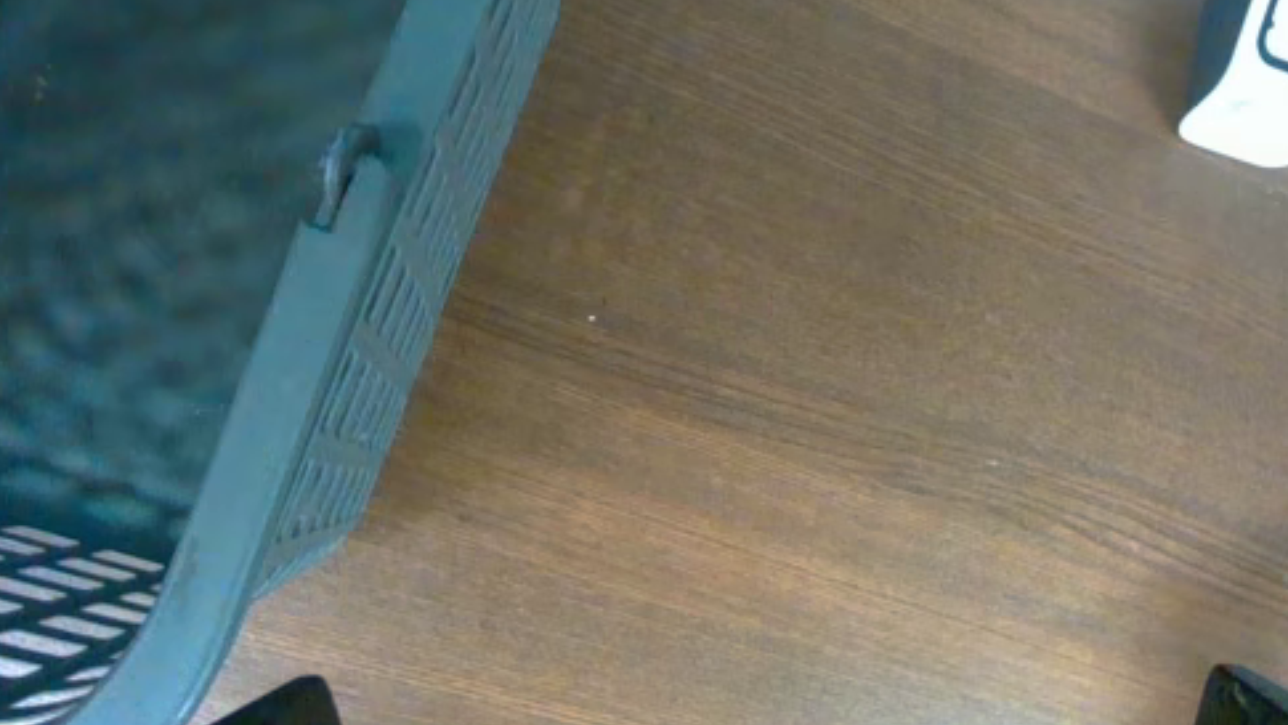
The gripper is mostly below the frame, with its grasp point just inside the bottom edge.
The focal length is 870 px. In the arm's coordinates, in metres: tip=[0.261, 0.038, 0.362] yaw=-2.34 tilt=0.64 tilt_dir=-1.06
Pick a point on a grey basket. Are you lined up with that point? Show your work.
Grey basket: at (179, 343)
Spot straight below the gripper: (624, 582)
Error right in the picture ≈ -0.224 m
Error up in the picture ≈ 0.117 m
Picture right, in the arm's axes = (cos(yaw), sin(yaw)) = (cos(-2.34), sin(-2.34)) = (-0.696, -0.718)
Picture up, in the arm's axes = (-sin(yaw), cos(yaw)) = (0.718, -0.696)
Move = error right * picture right + error up * picture up = -0.224 * (-0.696, -0.718) + 0.117 * (0.718, -0.696) = (0.240, 0.079) m
Target = tip + move = (0.261, 0.038) + (0.240, 0.079) = (0.501, 0.117) m
Distance to move = sqrt(0.240^2 + 0.079^2) = 0.253 m
Lined up (within 0.02 m)? 0.253 >= 0.02, so no
